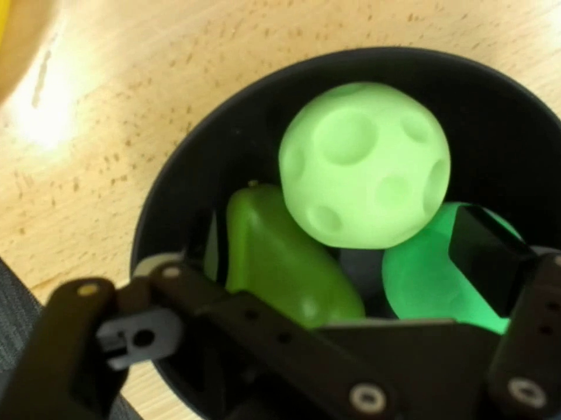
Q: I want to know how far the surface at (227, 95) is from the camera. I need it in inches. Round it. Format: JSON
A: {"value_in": 8}
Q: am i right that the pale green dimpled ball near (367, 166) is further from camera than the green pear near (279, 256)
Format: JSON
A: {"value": false}
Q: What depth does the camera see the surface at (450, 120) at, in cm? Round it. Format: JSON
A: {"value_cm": 18}
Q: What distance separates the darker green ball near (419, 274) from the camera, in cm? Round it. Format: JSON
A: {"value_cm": 18}
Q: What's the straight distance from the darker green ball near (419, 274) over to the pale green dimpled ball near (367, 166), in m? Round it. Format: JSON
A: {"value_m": 0.06}
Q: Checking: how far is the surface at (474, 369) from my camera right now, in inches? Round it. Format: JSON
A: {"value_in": 3}
